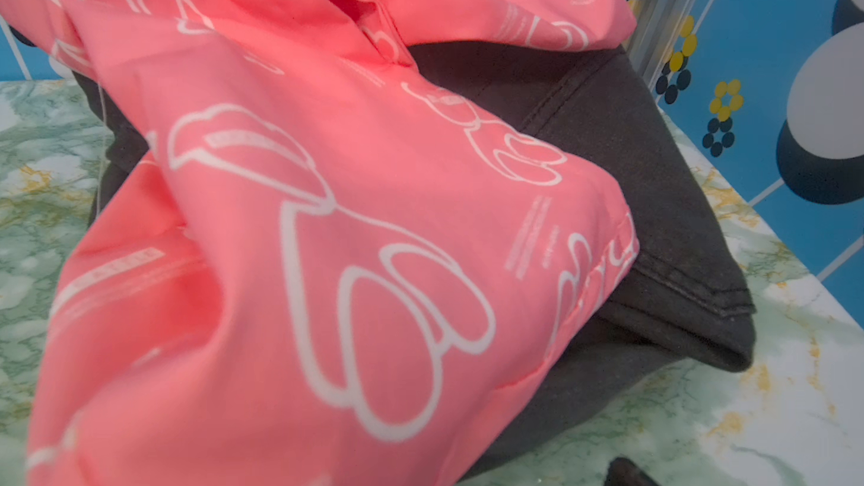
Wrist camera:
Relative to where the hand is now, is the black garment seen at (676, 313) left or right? right
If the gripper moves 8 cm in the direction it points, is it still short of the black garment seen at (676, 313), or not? No
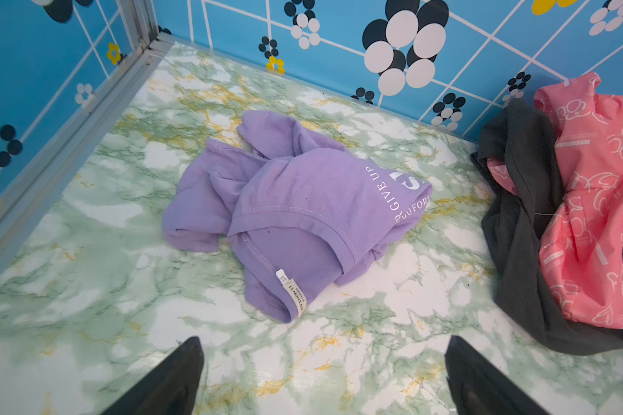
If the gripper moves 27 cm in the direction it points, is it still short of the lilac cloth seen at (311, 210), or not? No
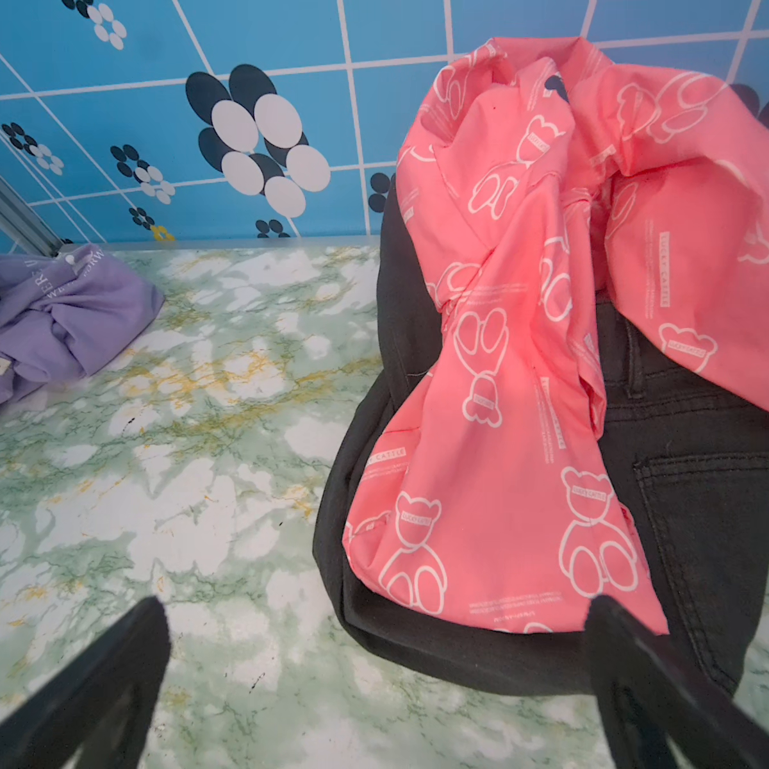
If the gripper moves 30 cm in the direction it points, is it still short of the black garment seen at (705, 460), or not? No
